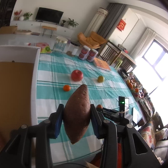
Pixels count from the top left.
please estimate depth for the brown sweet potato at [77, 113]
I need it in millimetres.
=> Estimated at 92 mm.
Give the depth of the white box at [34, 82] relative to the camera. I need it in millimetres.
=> Maybe 203 mm.
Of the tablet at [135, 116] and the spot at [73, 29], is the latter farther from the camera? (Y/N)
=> Y
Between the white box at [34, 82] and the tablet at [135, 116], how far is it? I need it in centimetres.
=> It's about 71.9 cm.
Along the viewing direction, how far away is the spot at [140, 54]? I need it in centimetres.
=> The depth is 256.8 cm.
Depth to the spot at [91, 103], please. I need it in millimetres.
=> 404 mm from the camera.
